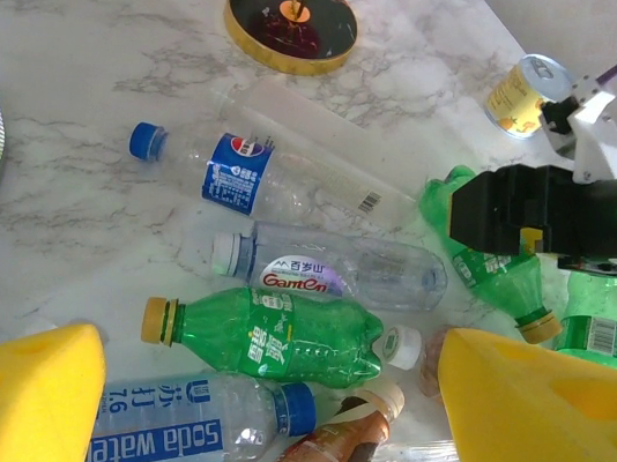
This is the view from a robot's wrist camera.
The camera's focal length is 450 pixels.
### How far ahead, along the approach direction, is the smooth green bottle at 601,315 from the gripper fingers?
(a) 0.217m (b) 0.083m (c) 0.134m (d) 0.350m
a

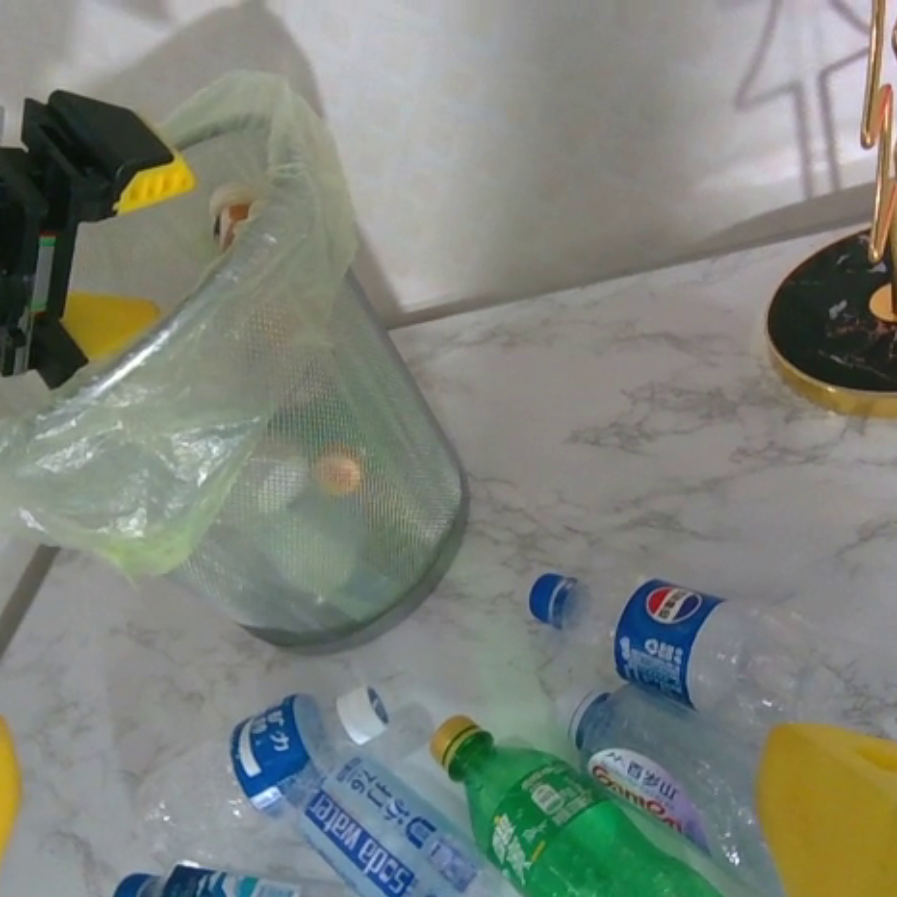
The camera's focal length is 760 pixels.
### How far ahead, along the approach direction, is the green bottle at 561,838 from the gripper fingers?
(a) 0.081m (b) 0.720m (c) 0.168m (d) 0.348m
c

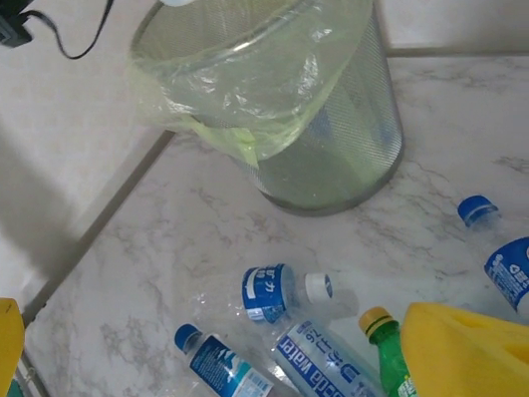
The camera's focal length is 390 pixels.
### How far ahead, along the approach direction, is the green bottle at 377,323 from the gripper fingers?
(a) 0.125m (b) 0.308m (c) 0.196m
c

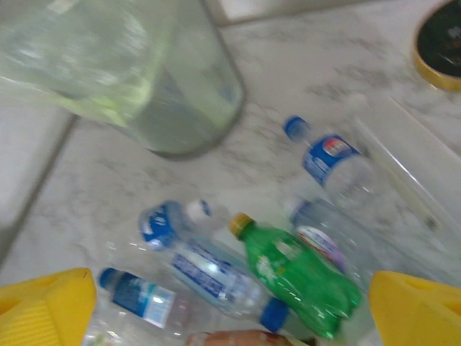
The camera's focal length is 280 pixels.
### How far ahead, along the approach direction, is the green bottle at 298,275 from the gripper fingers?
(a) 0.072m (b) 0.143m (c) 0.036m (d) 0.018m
b

